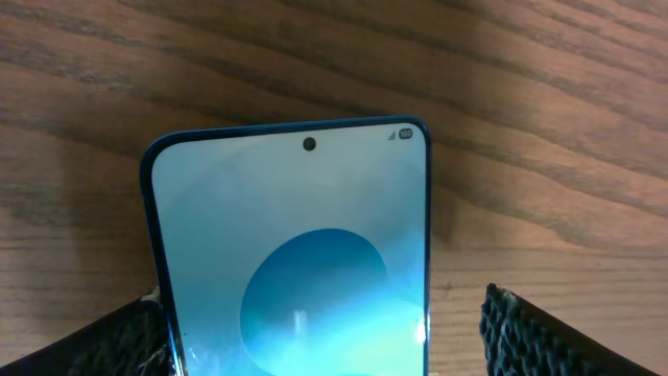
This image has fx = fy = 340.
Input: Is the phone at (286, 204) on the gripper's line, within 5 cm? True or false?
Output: True.
